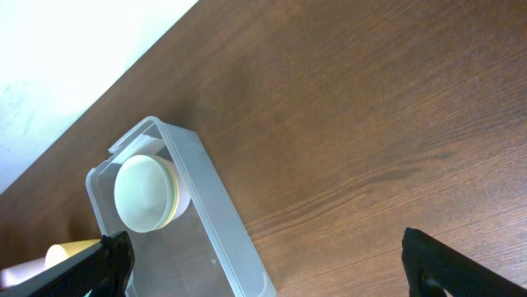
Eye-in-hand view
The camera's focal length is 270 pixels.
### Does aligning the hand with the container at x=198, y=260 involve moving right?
No.

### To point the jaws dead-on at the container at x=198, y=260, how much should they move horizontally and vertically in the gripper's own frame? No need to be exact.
Shift 11 cm to the left and 29 cm down.

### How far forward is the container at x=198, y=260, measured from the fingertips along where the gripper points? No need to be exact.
The container at x=198, y=260: 26 cm.

